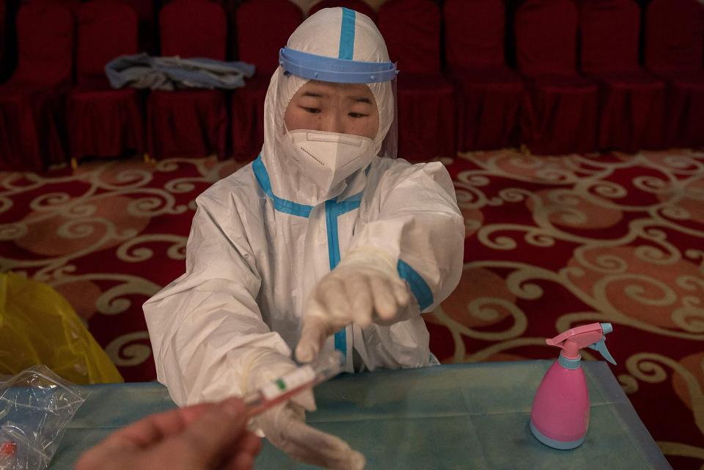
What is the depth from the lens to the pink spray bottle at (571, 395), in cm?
102.6
